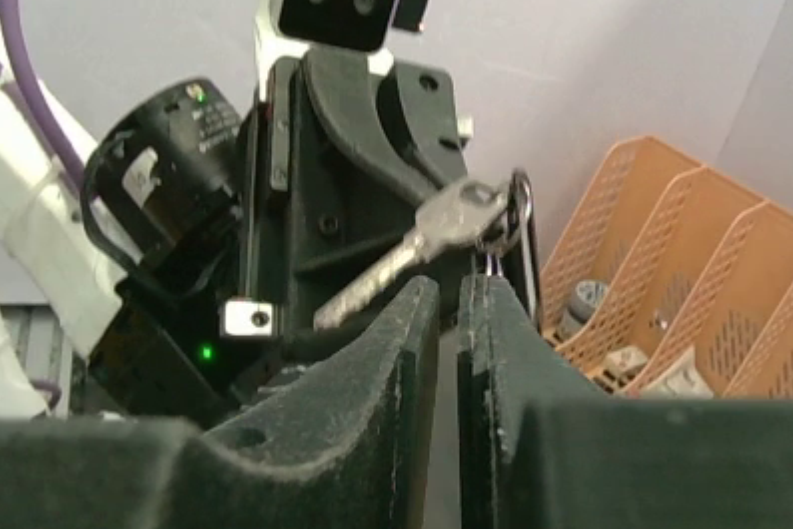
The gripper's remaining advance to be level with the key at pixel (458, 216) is 0.032 metres.
